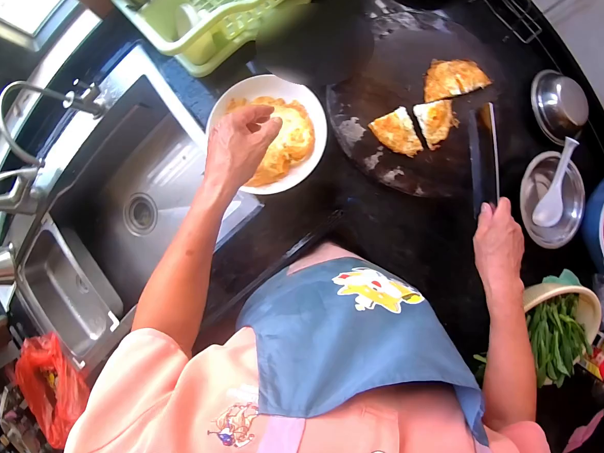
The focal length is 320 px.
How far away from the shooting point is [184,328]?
366 millimetres

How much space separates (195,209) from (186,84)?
1.021 feet

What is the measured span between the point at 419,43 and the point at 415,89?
98 mm

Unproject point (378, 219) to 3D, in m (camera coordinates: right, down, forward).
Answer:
(0.135, -0.013, 0.549)

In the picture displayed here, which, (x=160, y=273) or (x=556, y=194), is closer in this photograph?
(x=160, y=273)

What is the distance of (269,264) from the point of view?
560 millimetres

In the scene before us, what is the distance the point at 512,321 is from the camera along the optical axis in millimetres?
342

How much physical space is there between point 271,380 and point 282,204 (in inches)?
14.42

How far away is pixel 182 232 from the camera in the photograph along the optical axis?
1.180 feet

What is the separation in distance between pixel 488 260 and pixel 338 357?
26.5cm

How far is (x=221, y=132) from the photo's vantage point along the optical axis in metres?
0.365

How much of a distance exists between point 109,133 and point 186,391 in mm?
630

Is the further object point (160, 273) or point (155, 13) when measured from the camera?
point (155, 13)

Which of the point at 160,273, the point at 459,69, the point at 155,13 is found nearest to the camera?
the point at 160,273

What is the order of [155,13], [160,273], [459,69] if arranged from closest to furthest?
[160,273]
[155,13]
[459,69]

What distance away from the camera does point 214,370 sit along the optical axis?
238mm

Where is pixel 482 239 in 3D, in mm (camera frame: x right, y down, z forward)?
(255, 21, 396)

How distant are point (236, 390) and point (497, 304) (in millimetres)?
344

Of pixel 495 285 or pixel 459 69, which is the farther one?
pixel 459 69

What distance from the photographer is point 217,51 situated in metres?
0.474

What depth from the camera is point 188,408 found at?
0.193 m

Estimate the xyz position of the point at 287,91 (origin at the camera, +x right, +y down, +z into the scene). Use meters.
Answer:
(-0.030, -0.230, 0.507)

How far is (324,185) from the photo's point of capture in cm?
55.0
